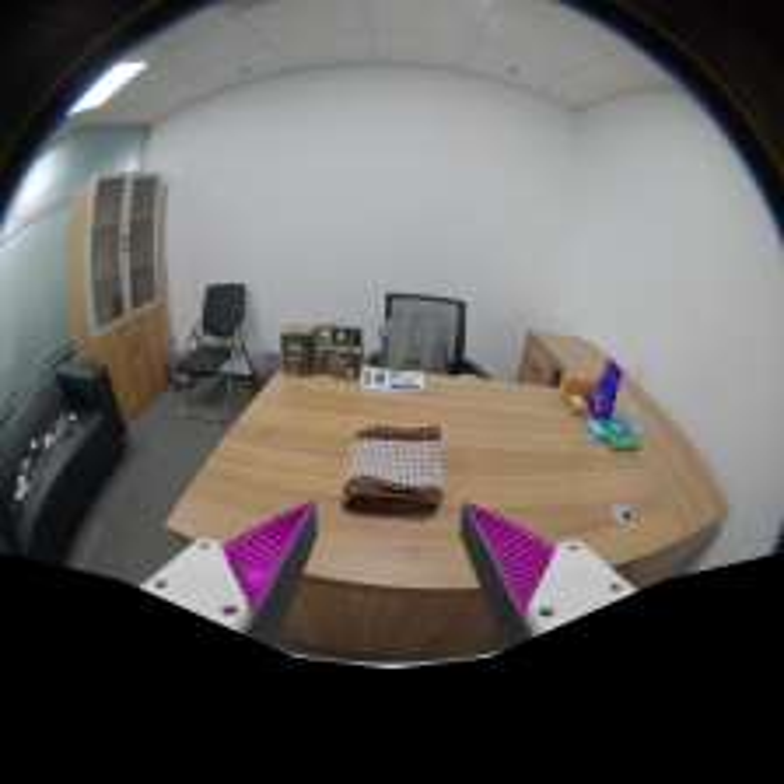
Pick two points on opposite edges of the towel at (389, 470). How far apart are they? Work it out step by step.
Real span ≈ 16.4 cm
Opposite edges: (352, 468), (440, 473)
Span in pixels = sqrt((440 - 352)^2 + (473 - 468)^2) = 88 px
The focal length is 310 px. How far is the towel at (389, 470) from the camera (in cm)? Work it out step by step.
Depth = focal length * real span / span in pixels = 310 * 16.4 / 88 = 57.8 cm
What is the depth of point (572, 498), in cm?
55.6
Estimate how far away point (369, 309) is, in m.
2.002
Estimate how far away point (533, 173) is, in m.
1.484
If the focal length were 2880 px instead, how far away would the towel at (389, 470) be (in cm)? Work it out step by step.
Depth = focal length * real span / span in pixels = 2880 * 16.4 / 88 = 536.7 cm
